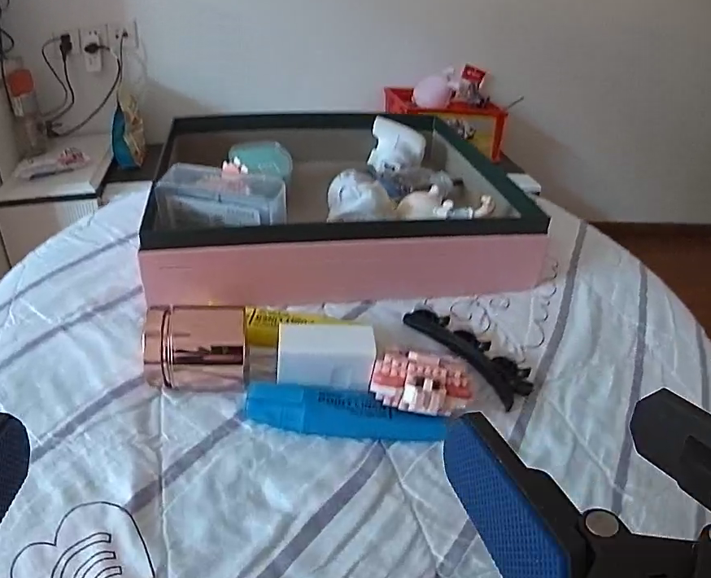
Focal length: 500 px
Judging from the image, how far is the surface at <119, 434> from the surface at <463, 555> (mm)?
172 millimetres or so.
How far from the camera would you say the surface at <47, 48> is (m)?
Depth: 1.10 metres.
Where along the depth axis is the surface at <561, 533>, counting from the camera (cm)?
About 7 centimetres from the camera.
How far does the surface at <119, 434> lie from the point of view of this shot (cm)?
Around 22 centimetres.
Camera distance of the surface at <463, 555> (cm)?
Its depth is about 19 centimetres.
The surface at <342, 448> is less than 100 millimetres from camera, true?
Nope
